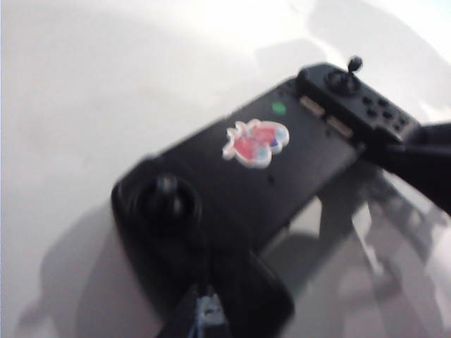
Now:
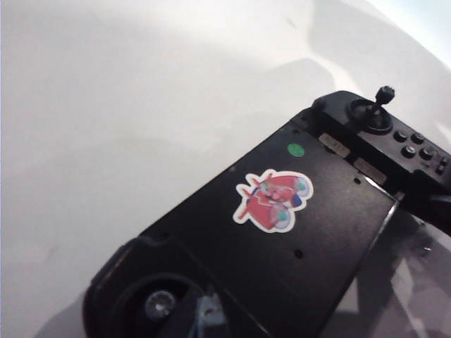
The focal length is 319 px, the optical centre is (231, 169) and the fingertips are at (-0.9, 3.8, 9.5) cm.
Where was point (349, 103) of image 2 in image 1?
[327, 72]
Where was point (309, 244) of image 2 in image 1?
[280, 174]
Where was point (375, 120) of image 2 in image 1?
[348, 85]
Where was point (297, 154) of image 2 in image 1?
[279, 110]
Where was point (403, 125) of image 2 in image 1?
[373, 91]
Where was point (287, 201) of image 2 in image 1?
[266, 142]
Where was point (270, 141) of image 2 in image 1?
[258, 100]
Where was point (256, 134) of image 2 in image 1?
[249, 95]
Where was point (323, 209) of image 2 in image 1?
[295, 151]
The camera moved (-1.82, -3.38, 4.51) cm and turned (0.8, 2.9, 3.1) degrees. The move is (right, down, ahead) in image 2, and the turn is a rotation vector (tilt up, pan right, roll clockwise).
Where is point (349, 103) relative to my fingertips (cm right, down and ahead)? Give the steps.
Match in image 1: (327, 72)
Lens distortion: small
With the camera's turn undone = (327, 72) rotated by (-0.8, -2.9, -3.1) degrees = (304, 74)
Parallax in x = 304 - 349 = -45 px
Pixels from centre = 304 - 231 = 73 px
Depth = (focal length * move right - pixels from centre * move ahead) / parallax = (319 * (-1.82) - 73 * 4.51) / (-45) = (-580.58 - 329.23) / (-45) = -909.81 / (-45) = 20.2 cm
Right of the camera = (x - centre x) * depth / focal length = (349 - 231) * 20.2 / 319 = 7.5 cm
Down from the camera = (y - centre y) * depth / focal length = (103 - 169) * 20.2 / 319 = -4.2 cm
Offset = (right, down, depth) - fingertips = (7.5, -4.2, 20.2) - (-0.9, 3.8, 9.5) = (8.4, -8.0, 10.7) cm
Between the fingers? no
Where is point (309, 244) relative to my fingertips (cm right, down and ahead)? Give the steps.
Match in image 1: (280, 174)
Lens distortion: small
With the camera's turn undone = (280, 174) rotated by (-0.8, -2.9, -3.1) degrees = (264, 176)
Parallax in y = 176 - 244 = -68 px
Pixels from centre = 176 - 169 = 7 px
Depth = (focal length * move down - pixels from centre * move ahead) / parallax = (319 * (-3.38) - 7 * 4.51) / (-68) = (-1078.22 - 31.57) / (-68) = -1109.79 / (-68) = 16.3 cm
Right of the camera = (x - centre x) * depth / focal length = (309 - 231) * 16.3 / 319 = 4.0 cm
Down from the camera = (y - centre y) * depth / focal length = (244 - 169) * 16.3 / 319 = 3.8 cm
Offset = (right, down, depth) - fingertips = (4.0, 3.8, 16.3) - (-0.9, 3.8, 9.5) = (4.9, 0.0, 6.8) cm
Between the fingers? no
